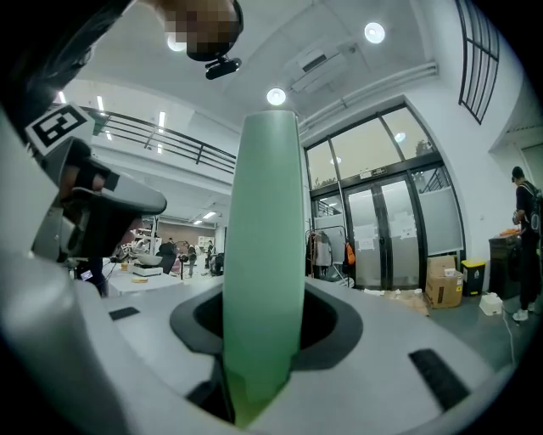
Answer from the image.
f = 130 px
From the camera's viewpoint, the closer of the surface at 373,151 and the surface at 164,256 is the surface at 164,256.
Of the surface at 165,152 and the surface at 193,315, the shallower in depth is the surface at 193,315.
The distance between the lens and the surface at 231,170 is 3.36 m.
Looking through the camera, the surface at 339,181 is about 2.98 m away.
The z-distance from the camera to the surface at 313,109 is 3.42 m.
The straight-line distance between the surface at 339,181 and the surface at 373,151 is 1.16 m.
